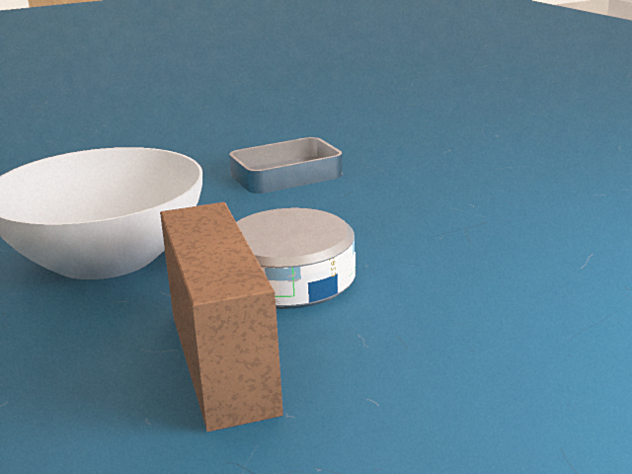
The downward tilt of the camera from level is 24 degrees.
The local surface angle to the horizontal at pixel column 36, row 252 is 60 degrees.
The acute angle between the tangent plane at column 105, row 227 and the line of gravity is 8 degrees.
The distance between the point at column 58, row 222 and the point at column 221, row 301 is 11.1 inches.
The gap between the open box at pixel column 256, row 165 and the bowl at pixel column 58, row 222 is 3.2 inches.
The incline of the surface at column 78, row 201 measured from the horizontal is 52 degrees.
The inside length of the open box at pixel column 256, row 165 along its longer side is 3.2 inches.
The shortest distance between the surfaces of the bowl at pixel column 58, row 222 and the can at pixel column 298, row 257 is 1.2 inches.
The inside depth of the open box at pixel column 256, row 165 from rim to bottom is 0.7 inches.
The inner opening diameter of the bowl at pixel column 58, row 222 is 5.6 inches.
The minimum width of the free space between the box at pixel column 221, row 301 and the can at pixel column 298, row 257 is 0.2 inches.
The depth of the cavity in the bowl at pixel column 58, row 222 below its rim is 2.1 inches.
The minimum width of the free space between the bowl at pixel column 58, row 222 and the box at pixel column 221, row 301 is 1.5 inches.
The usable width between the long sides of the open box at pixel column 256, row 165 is 2.2 inches.
